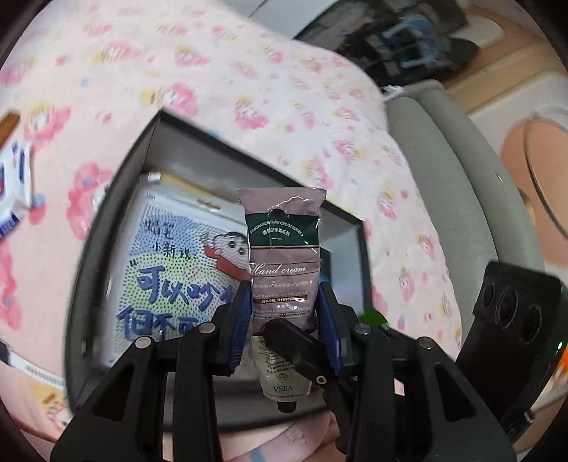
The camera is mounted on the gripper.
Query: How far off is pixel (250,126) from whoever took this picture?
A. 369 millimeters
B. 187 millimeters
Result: A
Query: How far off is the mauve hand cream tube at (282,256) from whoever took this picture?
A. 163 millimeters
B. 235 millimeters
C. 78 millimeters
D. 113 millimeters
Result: D
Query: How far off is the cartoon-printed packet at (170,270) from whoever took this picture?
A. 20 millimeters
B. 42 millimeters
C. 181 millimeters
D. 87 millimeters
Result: C
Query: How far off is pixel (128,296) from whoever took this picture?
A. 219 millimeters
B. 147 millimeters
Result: B
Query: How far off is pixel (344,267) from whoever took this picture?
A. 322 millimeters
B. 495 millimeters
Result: A
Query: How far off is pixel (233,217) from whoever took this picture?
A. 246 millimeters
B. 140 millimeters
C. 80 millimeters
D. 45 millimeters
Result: A
